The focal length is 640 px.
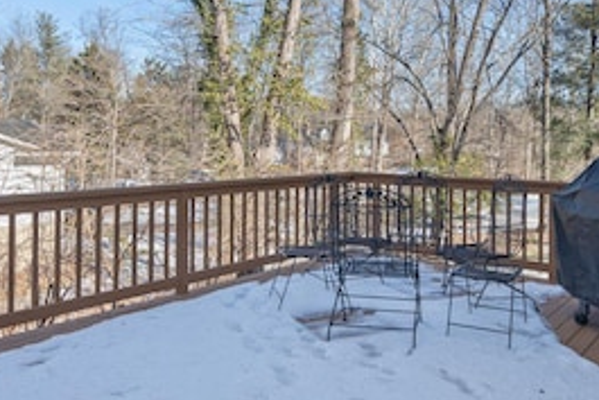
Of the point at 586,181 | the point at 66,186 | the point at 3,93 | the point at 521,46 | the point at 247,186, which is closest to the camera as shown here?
the point at 586,181

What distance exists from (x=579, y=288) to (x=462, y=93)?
11.5 m

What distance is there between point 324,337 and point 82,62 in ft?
45.3

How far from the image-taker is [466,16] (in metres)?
14.8

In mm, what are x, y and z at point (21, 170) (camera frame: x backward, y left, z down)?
(-9085, 3873, -455)

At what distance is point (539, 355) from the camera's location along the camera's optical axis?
3433mm

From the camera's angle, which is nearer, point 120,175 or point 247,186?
point 247,186

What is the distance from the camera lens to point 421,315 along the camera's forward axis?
13.7 ft

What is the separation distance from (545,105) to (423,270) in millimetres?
11967

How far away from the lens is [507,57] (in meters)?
15.6

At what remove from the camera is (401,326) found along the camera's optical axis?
3.93 meters

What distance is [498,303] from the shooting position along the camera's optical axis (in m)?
4.57

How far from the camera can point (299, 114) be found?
993 centimetres

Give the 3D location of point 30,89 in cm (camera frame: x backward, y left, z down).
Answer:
(-2287, 956, -405)

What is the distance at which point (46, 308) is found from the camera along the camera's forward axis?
398 centimetres

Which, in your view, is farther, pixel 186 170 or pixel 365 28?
pixel 365 28

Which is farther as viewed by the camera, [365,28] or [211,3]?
[365,28]

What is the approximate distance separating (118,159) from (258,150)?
6.69ft

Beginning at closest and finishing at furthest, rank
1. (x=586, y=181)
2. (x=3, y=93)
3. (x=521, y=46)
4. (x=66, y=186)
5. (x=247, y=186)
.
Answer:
1. (x=586, y=181)
2. (x=247, y=186)
3. (x=66, y=186)
4. (x=521, y=46)
5. (x=3, y=93)

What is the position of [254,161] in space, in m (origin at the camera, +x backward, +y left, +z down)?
(-9.64, 0.67, -0.62)

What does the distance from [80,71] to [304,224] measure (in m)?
10.8

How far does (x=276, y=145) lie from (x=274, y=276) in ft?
16.7

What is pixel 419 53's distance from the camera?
15833mm
